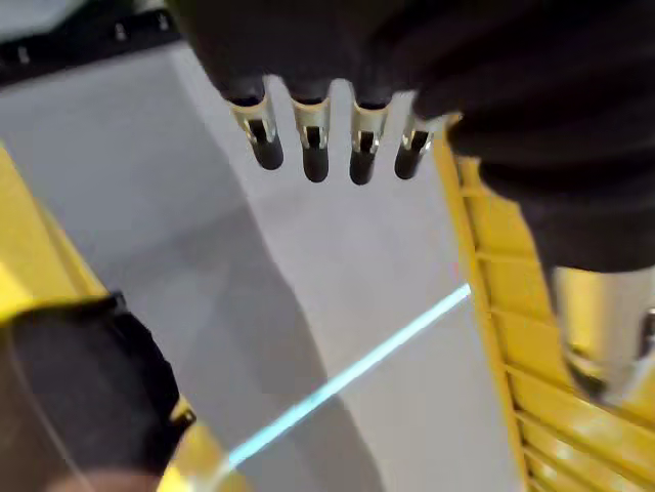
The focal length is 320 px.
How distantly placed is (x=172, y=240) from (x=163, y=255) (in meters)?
0.036

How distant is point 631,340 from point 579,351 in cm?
1.3

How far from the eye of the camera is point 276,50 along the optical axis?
6.4cm

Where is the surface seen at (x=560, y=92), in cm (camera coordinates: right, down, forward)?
(3.6, -2.7, 5.1)

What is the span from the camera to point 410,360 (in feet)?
3.059

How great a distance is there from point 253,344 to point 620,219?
761mm

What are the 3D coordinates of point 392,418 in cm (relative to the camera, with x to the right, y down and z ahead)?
(16.8, 44.9, 93.7)

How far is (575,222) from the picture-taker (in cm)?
7.2

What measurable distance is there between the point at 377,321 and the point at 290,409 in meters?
0.320

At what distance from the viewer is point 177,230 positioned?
66.5 centimetres

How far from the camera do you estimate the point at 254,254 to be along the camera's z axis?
728 millimetres

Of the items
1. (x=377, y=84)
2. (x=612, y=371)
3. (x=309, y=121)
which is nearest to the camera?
(x=377, y=84)

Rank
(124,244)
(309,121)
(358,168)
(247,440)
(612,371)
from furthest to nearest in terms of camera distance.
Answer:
(247,440) > (124,244) > (358,168) > (309,121) > (612,371)

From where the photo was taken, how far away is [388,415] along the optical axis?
930mm

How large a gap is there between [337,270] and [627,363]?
2.384 feet

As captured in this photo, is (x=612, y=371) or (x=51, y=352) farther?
(x=51, y=352)

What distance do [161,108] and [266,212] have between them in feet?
0.917

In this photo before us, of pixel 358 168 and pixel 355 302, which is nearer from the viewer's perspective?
pixel 358 168

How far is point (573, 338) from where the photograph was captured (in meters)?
0.094

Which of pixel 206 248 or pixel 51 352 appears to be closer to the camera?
pixel 51 352

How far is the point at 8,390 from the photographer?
0.135m

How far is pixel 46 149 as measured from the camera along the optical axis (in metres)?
0.574

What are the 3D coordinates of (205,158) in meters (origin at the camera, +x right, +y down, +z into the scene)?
(-0.266, -0.218, 0.661)
